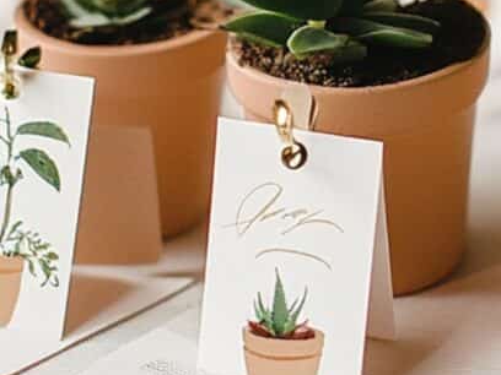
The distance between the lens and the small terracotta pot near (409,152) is 29.0 inches.
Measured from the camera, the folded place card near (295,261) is 27.7 inches away.
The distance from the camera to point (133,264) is 30.6 inches.
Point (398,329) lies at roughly 29.3 inches from the camera.
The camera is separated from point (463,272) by 30.6 inches.
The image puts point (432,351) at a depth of 28.8 inches.
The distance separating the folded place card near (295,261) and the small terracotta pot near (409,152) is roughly 2.2 inches.
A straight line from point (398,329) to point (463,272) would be 1.6 inches long.
